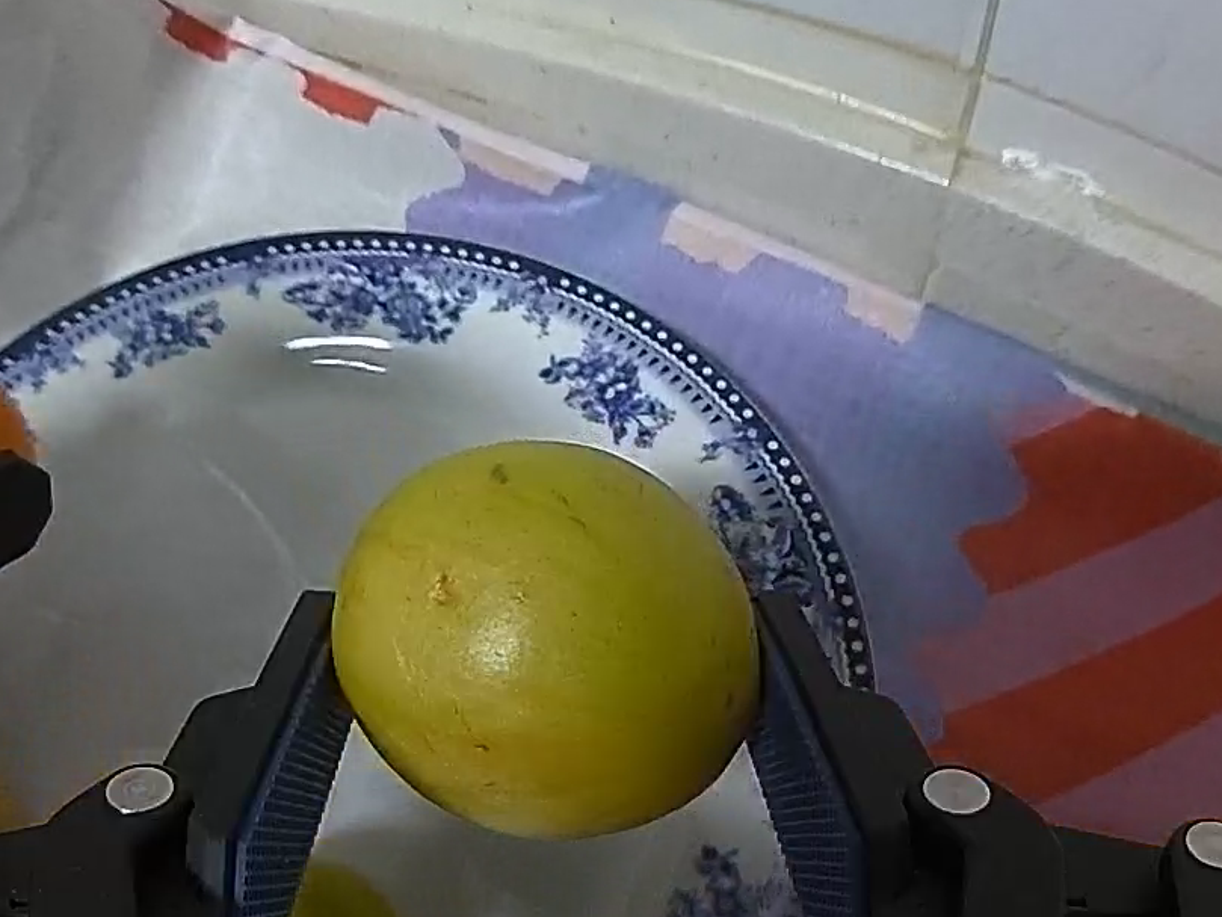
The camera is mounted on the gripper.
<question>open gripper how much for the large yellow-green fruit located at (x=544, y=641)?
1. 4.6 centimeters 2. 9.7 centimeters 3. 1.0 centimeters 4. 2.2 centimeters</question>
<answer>1. 4.6 centimeters</answer>
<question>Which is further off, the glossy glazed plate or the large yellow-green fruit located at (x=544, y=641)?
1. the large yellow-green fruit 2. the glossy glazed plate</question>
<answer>2. the glossy glazed plate</answer>
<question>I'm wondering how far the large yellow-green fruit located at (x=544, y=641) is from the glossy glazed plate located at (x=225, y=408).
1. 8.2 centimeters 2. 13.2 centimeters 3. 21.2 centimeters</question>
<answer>2. 13.2 centimeters</answer>
